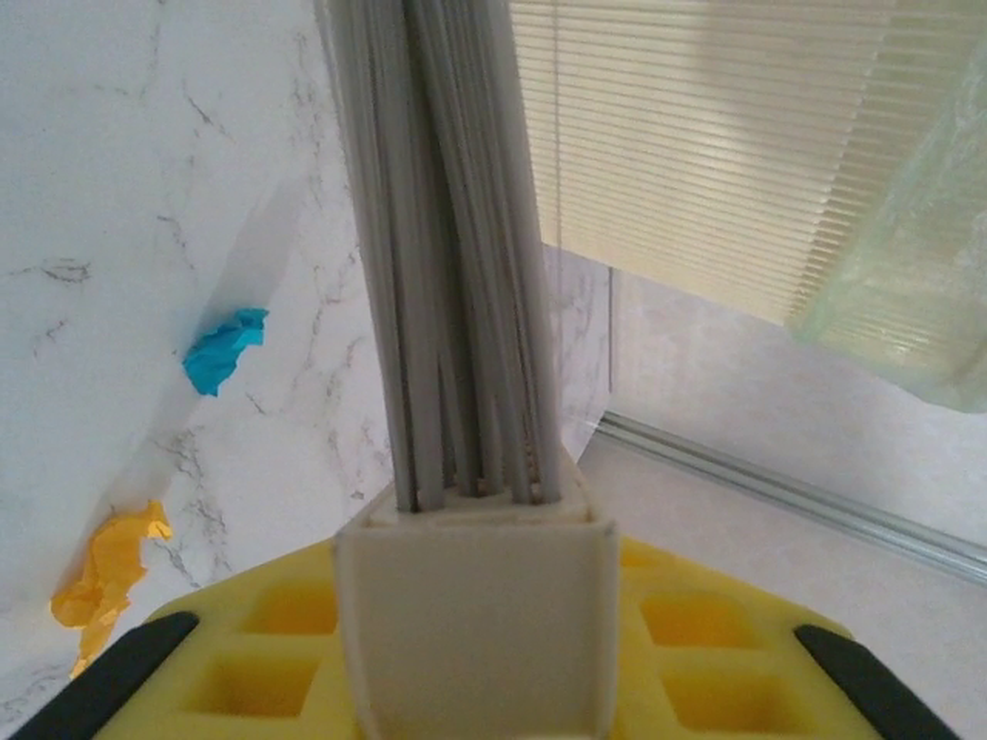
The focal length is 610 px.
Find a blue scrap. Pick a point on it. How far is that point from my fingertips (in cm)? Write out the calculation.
Where the fingertips would meet: at (497, 555), depth ~ 9.5 cm
Blue scrap: at (210, 361), depth ~ 24.6 cm
Forward = object depth - fingertip depth = 24.6 - 9.5 = 15.1 cm
Right of the fingertips ~ -11.6 cm
Down from the fingertips ~ -3.2 cm
Straight-line distance = sqrt(forward**2 + right**2 + down**2) = sqrt(15.1**2 + (-11.6)**2 + (-3.2)**2) = 19.3 cm
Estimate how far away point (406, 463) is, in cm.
6.1
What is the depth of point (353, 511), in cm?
38.4
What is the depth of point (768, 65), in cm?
24.8
